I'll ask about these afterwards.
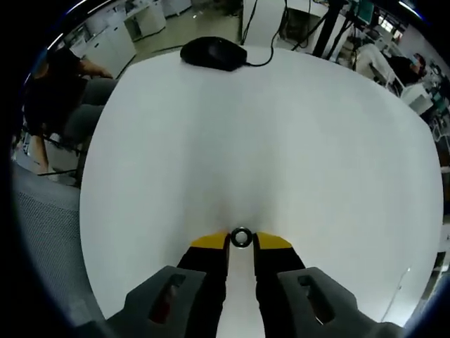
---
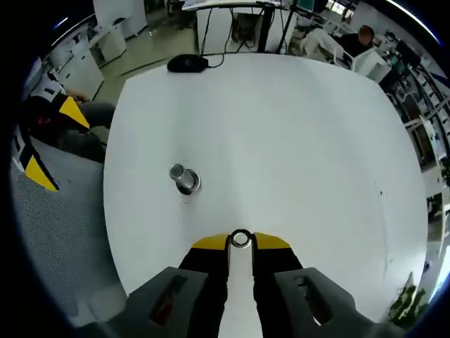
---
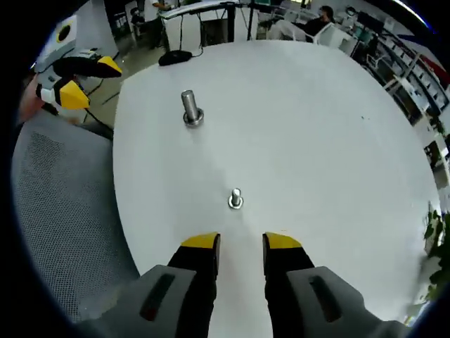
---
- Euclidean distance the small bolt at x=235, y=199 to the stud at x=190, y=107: 15cm
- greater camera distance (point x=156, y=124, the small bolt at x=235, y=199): Point x=156, y=124
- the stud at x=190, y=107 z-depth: 21cm
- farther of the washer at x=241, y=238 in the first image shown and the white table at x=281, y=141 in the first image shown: The white table
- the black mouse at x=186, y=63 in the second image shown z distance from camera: 28cm
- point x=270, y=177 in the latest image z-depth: 21cm
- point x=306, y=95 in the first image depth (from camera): 17cm
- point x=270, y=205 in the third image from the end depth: 13cm
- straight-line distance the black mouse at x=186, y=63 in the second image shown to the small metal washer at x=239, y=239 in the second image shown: 38cm
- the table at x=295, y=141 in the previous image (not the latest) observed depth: 25cm
